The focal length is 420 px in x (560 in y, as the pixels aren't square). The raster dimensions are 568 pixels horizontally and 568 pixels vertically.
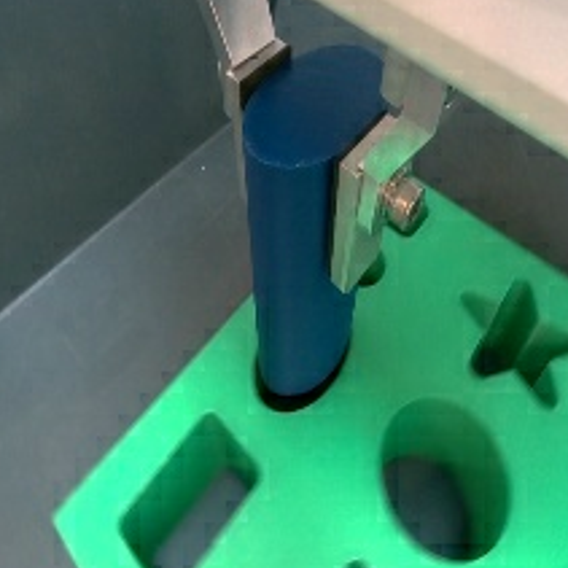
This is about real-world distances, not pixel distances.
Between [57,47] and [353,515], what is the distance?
0.264 m

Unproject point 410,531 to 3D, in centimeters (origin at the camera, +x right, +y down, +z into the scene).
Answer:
(6.3, 9.3, 20.5)

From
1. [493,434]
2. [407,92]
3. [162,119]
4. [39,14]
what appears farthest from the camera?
[162,119]

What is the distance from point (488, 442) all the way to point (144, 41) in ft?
0.939

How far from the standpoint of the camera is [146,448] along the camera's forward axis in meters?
0.180

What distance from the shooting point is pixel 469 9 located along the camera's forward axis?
0.071 metres

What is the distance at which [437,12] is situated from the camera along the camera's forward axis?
0.073 metres

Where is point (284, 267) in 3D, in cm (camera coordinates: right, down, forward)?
(0.0, -0.4, 13.2)

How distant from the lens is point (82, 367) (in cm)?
25.8

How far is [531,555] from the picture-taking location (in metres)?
0.154

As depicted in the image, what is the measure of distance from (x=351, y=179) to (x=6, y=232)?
25.5cm

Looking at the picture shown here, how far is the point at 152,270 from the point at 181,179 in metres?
0.074

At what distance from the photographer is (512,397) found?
18.5cm

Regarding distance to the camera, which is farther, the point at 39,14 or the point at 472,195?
the point at 472,195

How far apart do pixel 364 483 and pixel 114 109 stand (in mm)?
252

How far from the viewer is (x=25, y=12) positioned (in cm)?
24.5

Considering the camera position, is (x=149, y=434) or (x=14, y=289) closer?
(x=149, y=434)

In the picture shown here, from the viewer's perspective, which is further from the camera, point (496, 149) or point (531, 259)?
point (496, 149)

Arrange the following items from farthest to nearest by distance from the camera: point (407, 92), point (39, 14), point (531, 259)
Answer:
1. point (39, 14)
2. point (531, 259)
3. point (407, 92)

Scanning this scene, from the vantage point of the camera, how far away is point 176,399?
19.0cm

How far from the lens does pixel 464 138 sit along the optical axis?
28.1 centimetres

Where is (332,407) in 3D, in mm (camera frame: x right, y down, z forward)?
(22, 42, 186)

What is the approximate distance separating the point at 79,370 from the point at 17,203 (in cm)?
9.2
